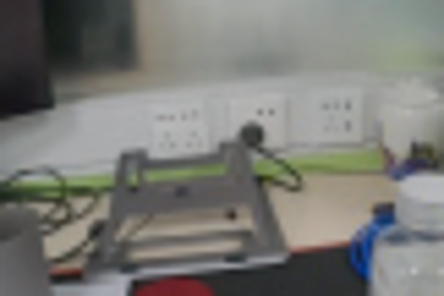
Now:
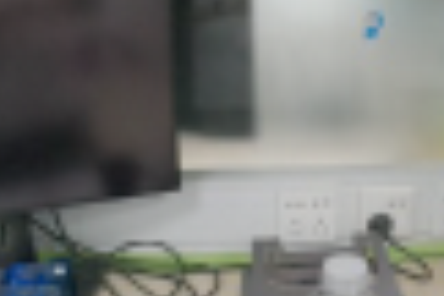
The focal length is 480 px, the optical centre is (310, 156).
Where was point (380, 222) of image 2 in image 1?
[252, 132]
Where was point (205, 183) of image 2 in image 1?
[81, 104]
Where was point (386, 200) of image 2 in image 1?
[255, 108]
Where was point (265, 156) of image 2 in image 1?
[143, 77]
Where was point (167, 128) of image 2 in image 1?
[39, 53]
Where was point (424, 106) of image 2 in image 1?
[292, 14]
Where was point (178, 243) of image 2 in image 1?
[62, 167]
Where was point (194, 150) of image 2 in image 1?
[72, 75]
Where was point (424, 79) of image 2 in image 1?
out of view
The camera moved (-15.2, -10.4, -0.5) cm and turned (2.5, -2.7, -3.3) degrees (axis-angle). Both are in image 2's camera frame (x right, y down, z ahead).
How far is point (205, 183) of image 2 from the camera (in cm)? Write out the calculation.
Same point in image 1: (81, 104)
Lens distortion: too large to triangulate
Estimated depth ~ 66.7 cm
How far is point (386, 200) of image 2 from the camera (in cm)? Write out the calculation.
Same point in image 1: (255, 108)
Lens distortion: small
Without the rotation = (255, 108) rotated by (-2.5, 2.7, 3.3) degrees = (280, 127)
Parallax in x = 280 - 386 = -106 px
Pixels from centre = 280 - 310 = -30 px
Depth = (focal length * move right - pixels from centre * move ahead) / parallax = (480 * (-15.2) - (-30) * (-0.5)) / (-106) = (-7296 - 15) / (-106) = -7311 / (-106) = 69.0 cm
